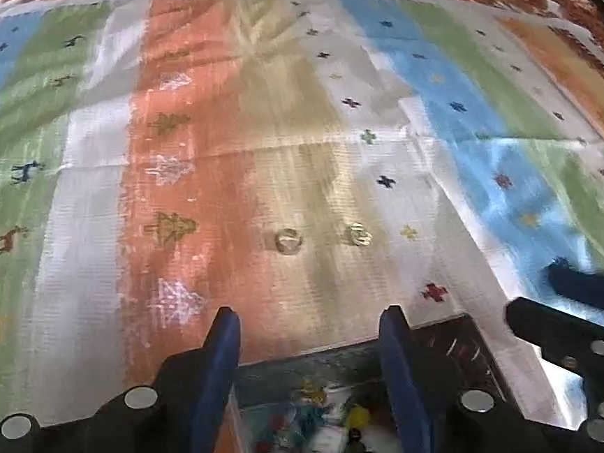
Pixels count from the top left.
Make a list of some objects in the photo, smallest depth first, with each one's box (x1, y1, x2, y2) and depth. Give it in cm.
1. small metal ring: [274, 228, 304, 255]; 33.1 cm
2. small metal ring: [346, 223, 373, 246]; 34.5 cm

